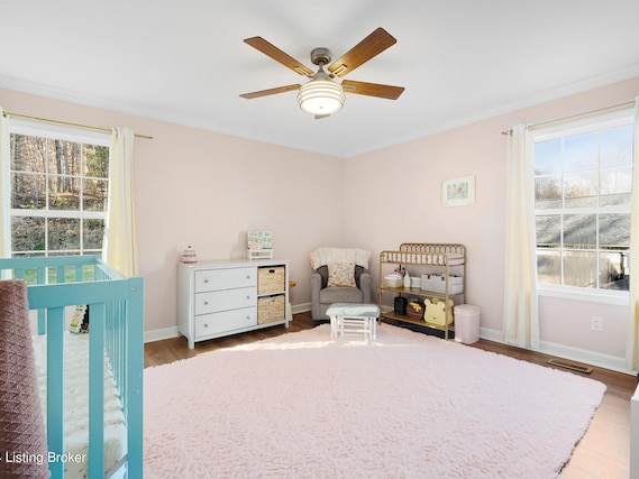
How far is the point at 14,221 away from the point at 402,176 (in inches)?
163

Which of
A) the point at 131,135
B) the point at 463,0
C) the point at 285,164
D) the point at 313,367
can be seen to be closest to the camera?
the point at 463,0

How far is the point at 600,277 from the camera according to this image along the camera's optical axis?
286 cm

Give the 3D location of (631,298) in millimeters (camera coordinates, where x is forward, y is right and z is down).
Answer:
(2523, 2468, 470)

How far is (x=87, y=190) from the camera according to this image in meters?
3.17

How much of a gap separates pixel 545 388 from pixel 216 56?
11.1ft

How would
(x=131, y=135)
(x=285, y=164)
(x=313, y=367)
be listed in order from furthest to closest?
1. (x=285, y=164)
2. (x=131, y=135)
3. (x=313, y=367)

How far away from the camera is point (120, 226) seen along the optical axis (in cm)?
310

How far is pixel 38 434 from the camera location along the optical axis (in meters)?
0.81

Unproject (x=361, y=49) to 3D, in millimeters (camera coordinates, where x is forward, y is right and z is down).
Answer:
(1806, 235, -1073)

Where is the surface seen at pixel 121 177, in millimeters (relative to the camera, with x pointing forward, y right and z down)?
(3124, -1930, -603)

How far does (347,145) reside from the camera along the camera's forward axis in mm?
4687

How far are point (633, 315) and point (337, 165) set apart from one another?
3.85m

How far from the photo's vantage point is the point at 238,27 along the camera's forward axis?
200 cm

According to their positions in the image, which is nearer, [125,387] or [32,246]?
[125,387]

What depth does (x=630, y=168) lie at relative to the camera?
8.81 feet

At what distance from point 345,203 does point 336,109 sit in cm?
298

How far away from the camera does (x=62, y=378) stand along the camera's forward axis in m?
0.89

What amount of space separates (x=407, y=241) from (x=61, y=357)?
12.6 feet

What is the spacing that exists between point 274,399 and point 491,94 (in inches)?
126

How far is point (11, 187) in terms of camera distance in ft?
9.22

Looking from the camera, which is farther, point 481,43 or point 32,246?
point 32,246
